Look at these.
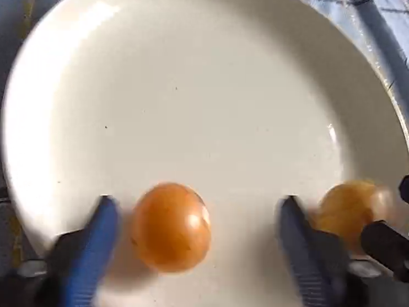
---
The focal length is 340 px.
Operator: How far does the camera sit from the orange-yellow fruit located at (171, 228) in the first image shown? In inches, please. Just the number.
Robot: 5.1
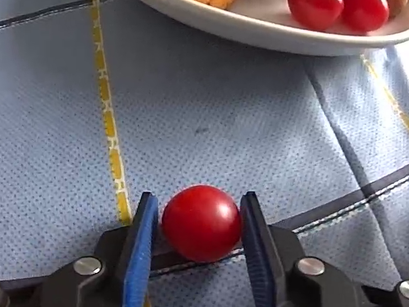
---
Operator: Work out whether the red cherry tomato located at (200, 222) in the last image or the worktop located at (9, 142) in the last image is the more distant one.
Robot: worktop
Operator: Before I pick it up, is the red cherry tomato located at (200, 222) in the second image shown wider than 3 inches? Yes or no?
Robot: no
